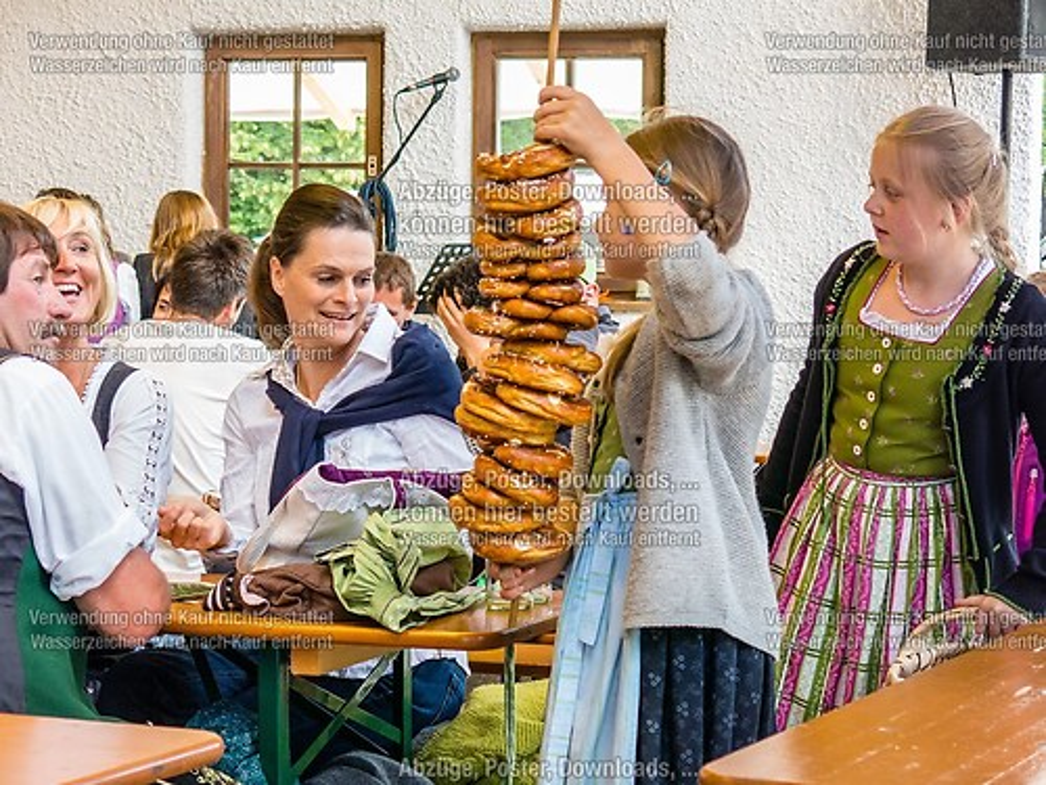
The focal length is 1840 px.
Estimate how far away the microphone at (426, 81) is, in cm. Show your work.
Opposite edges: (400, 91), (457, 69)
Actual size across the line of sight ~ 22.2 cm
Size in the image = sqrt((457 - 400)**2 + (91 - 69)**2) = 61 px
Depth = focal length * actual size / size in the image = 1840 * 22.2 / 61 = 669.6 cm
